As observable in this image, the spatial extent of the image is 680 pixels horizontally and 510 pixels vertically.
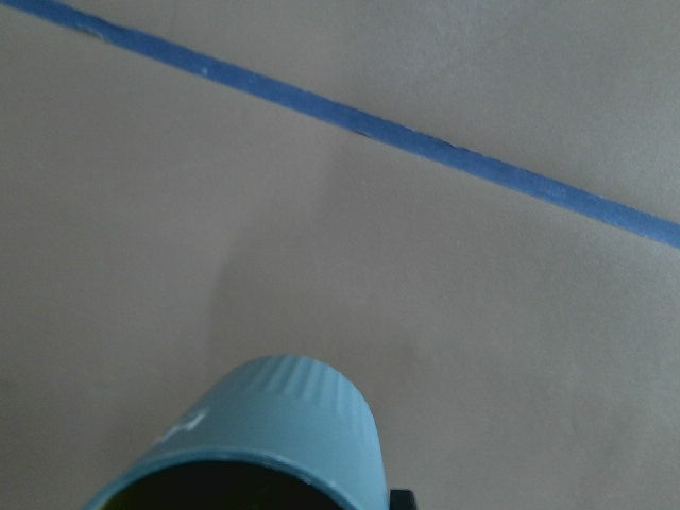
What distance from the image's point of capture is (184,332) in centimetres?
22.8

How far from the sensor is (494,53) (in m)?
0.22

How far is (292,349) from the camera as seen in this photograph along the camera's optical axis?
227 mm

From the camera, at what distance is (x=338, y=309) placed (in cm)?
22.6

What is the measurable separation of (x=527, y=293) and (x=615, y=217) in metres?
0.05

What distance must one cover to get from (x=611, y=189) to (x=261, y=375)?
17.3cm

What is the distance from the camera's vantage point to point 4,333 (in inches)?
9.03

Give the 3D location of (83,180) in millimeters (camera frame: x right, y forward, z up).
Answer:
(-119, 226, 34)

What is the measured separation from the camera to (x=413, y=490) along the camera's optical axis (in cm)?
22.9

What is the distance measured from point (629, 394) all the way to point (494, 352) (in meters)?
0.07

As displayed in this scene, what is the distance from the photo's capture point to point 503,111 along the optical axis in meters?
0.22

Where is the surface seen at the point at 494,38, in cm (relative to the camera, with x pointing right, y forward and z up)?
(6.8, 21.9, 9.6)

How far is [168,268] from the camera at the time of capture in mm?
227

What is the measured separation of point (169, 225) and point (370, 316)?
0.10m

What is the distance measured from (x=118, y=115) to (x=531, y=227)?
195 mm

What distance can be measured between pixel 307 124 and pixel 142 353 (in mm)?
130

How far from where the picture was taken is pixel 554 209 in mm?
221

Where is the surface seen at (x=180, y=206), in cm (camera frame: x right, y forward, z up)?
(-7.4, 22.5, 2.1)
